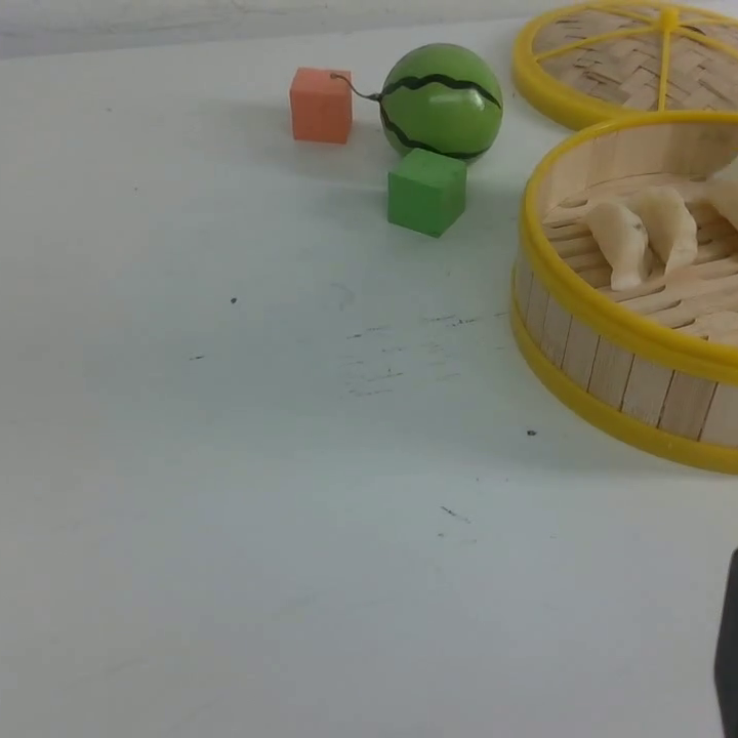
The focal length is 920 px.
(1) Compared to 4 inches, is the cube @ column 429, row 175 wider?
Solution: No.
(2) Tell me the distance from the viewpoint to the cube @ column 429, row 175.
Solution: 530 millimeters.
